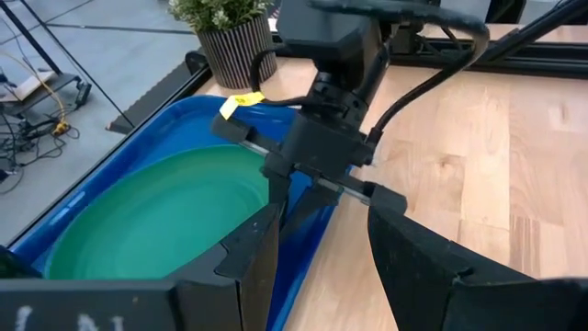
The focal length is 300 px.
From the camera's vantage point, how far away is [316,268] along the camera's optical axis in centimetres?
31.1

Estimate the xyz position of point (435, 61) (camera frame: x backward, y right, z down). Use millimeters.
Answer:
(-510, 241, -185)

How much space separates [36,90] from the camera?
2232 millimetres

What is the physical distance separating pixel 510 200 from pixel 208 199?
0.36 meters

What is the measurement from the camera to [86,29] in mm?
3572

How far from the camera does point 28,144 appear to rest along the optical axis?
202.5 centimetres

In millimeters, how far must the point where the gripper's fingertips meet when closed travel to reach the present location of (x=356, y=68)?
144

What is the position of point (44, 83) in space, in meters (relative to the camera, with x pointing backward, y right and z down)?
(-2.267, -1.939, -0.654)

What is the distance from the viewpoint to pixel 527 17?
2.125 ft

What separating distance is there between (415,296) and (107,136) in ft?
7.62

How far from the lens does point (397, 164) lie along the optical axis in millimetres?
388

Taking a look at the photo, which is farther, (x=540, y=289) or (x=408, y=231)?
(x=408, y=231)

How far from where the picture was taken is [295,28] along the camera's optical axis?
0.19 metres

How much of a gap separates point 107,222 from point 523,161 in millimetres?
516

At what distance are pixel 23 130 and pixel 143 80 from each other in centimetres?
88.8

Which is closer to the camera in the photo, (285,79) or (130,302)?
(130,302)

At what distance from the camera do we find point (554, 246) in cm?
28.7

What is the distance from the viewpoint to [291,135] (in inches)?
9.27

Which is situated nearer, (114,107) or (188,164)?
(188,164)

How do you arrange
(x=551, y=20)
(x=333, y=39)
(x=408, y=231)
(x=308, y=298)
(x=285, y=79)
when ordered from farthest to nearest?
(x=285, y=79) > (x=551, y=20) > (x=308, y=298) > (x=333, y=39) > (x=408, y=231)

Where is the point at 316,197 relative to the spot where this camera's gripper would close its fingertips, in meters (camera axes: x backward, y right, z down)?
(-0.146, 0.007, 0.006)

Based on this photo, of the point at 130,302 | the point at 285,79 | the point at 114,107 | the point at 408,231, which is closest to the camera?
the point at 130,302

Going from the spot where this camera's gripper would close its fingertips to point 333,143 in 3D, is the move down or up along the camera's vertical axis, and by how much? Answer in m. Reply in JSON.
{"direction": "up", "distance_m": 0.037}

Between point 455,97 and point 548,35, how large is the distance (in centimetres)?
23.7

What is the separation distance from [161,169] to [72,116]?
7.952 feet

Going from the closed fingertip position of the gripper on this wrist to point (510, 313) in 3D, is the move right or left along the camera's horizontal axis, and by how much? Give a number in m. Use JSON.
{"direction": "right", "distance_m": 0.022}

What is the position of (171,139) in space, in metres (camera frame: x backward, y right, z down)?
(-0.499, -0.210, -0.049)
